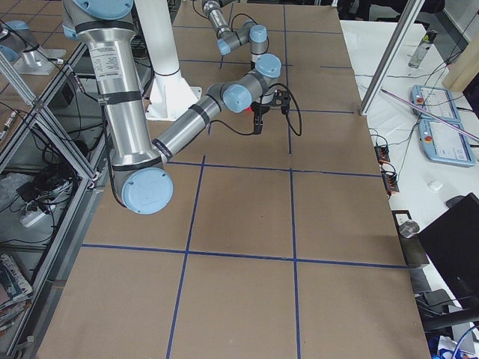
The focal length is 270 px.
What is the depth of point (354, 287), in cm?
95.3
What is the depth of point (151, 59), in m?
1.24
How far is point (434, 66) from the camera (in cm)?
185.1
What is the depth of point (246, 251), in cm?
102.5
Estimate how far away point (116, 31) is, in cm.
55.8
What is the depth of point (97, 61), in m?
0.57
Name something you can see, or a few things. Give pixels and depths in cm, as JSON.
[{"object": "stack of books", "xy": [16, 293], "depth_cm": 153.1}, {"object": "grabber reacher stick", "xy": [448, 124], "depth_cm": 150.9}, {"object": "black laptop", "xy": [451, 244], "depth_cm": 85.9}, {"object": "plastic bottle", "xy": [418, 58], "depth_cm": 181.2}, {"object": "aluminium frame post", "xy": [397, 45], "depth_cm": 111.5}, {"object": "metal cup", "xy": [408, 229], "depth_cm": 108.6}]
